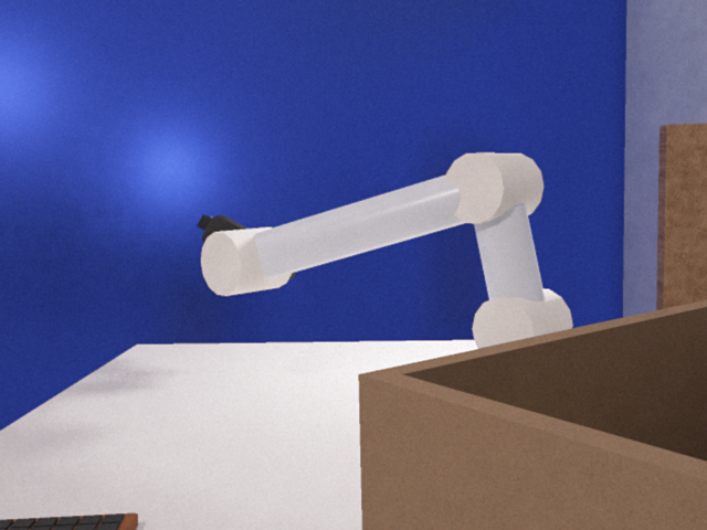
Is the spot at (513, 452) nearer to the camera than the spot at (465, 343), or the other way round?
spot at (513, 452)

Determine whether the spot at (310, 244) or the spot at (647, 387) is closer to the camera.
spot at (647, 387)

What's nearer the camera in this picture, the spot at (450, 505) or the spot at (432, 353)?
spot at (450, 505)

